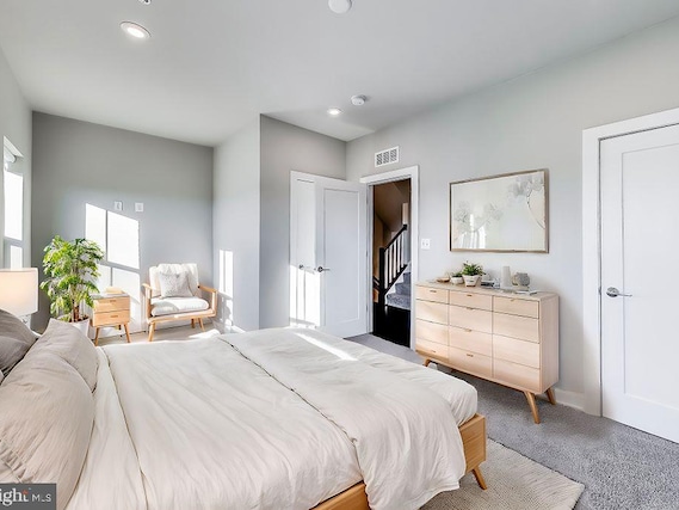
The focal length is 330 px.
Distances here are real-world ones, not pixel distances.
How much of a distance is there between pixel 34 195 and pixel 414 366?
487 centimetres

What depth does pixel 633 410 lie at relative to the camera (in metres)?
2.25

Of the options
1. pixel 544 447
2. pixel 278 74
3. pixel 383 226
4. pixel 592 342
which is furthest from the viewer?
pixel 383 226

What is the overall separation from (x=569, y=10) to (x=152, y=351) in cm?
349

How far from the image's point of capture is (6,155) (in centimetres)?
345

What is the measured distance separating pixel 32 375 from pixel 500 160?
340 cm

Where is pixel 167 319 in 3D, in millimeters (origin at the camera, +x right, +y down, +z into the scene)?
(-2146, 811, 4260)

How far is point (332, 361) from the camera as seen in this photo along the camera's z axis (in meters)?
1.97

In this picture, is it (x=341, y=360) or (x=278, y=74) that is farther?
(x=278, y=74)

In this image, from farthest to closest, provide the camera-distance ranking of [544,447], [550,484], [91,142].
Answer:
1. [91,142]
2. [544,447]
3. [550,484]

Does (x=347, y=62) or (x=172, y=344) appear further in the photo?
(x=347, y=62)

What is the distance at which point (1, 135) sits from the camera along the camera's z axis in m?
2.85

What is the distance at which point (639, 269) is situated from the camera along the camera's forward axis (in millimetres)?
2252

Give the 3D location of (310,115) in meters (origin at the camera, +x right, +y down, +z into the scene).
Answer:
(-0.33, -1.65, 3.92)

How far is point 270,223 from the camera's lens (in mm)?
4103

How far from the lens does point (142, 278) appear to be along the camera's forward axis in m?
4.84

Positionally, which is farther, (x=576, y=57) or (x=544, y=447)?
(x=576, y=57)

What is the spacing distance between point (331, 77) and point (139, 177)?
3302mm

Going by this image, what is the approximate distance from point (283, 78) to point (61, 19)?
1.56 m

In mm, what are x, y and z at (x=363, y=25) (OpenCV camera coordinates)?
(171, -1592, 2288)

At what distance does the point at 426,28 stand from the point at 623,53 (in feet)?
4.76

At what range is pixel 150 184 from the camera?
16.0 ft

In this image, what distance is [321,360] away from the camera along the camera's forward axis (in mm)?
1998
